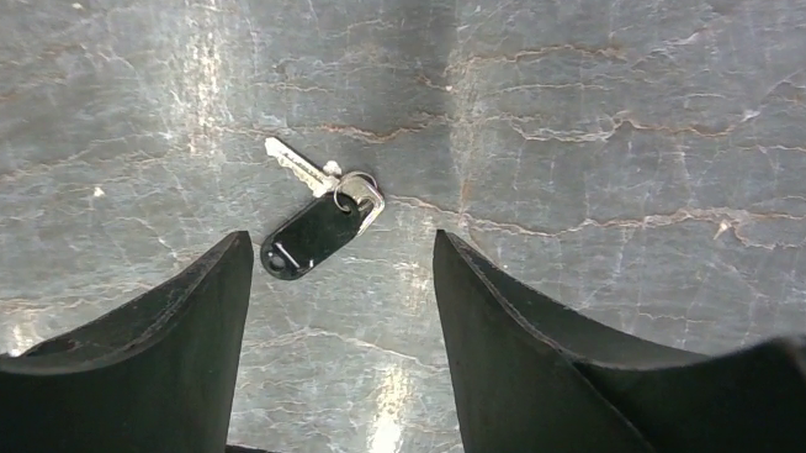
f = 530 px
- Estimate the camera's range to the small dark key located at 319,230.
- 21.6 cm
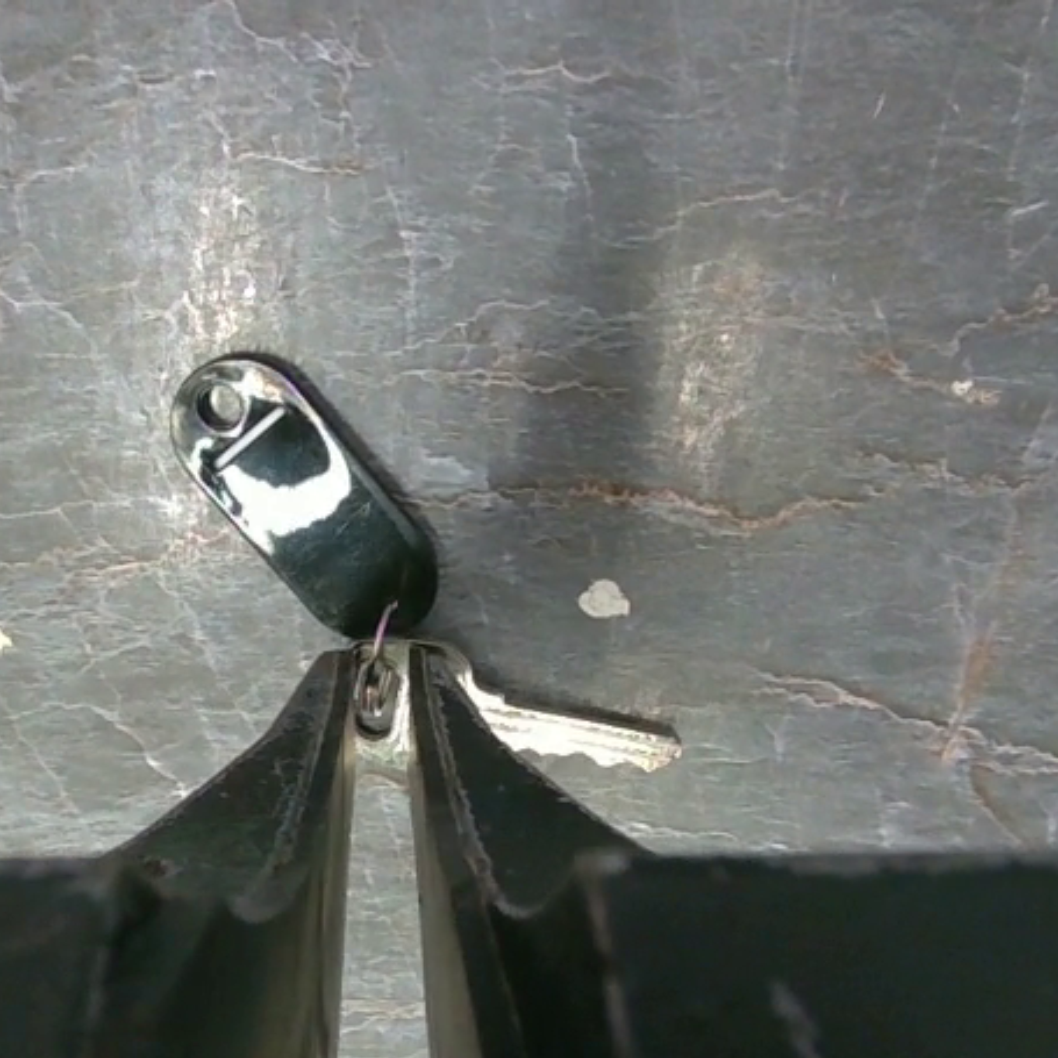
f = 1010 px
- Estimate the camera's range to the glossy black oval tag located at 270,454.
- 14.5 cm
